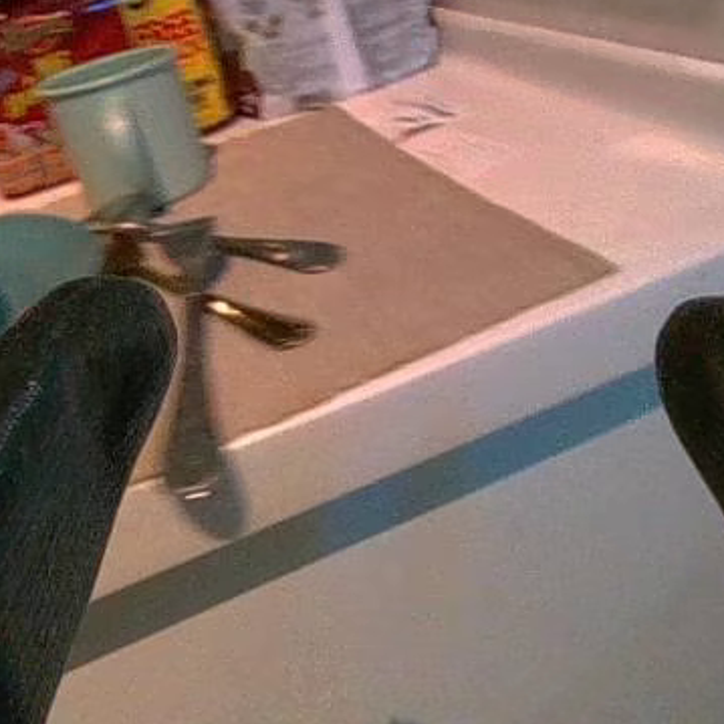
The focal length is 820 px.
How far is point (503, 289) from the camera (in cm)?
31.0
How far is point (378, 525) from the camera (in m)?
0.306
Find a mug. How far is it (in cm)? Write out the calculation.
Pixel: (126, 126)
Edges: (68, 156), (192, 113)
Size in the image = √((192 − 68)² + (156 − 113)²) = 131 px
Actual size ≈ 7.4 cm
Depth = focal length × actual size ÷ size in the image = 820 × 7.4 ÷ 131 = 46.3 cm
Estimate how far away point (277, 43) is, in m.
0.557
